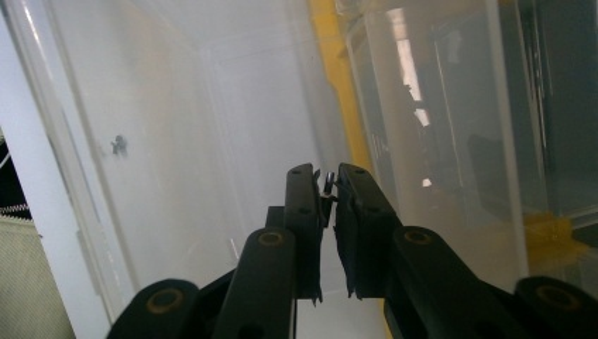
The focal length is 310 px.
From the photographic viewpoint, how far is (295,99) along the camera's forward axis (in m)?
0.237

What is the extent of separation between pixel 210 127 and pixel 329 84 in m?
0.098

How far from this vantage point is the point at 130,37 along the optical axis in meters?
0.228

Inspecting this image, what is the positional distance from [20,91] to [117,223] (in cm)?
12.3

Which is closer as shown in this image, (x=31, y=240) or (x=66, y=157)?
(x=66, y=157)

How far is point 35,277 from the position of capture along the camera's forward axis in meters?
0.269

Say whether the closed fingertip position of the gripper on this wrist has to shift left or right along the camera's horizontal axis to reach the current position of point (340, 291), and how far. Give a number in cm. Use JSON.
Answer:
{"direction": "right", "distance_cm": 2.7}

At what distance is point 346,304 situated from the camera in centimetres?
26.2

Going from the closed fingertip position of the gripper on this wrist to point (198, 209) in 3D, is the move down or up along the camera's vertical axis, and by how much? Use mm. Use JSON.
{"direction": "down", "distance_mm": 23}

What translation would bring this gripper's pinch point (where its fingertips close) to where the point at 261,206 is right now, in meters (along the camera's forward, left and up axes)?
(0.136, 0.038, -0.021)

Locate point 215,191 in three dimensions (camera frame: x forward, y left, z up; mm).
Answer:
(246, 66, -17)

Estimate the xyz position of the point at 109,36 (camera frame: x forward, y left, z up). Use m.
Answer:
(0.227, 0.141, 0.101)

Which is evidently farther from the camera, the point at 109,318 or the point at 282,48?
the point at 109,318

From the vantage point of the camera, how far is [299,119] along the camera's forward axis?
0.239m

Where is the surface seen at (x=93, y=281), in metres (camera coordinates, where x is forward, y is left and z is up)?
(0.253, 0.170, -0.093)

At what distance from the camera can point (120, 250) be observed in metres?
0.250

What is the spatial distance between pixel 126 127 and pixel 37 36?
0.091 meters

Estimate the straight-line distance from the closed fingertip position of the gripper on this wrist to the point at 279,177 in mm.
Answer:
135

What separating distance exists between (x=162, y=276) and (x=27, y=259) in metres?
0.124

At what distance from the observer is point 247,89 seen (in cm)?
23.5

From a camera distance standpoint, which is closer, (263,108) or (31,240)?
(263,108)

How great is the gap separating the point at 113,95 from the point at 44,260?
165 millimetres

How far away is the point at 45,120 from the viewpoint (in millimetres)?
235

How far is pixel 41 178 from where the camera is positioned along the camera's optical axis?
24.1 centimetres

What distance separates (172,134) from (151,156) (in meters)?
0.024
